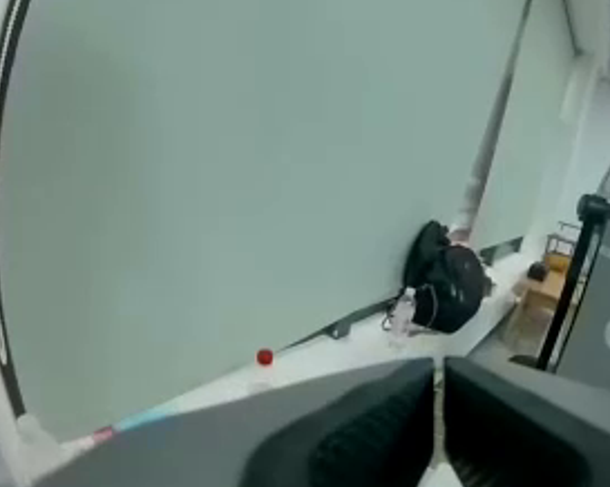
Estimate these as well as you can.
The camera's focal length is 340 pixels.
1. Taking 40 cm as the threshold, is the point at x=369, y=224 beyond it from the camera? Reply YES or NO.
YES.
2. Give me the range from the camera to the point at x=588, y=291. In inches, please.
28.5
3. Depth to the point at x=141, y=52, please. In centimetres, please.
45.3
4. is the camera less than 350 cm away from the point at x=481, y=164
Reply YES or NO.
YES.
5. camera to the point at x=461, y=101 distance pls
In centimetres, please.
113.3
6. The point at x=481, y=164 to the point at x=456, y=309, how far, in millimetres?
795
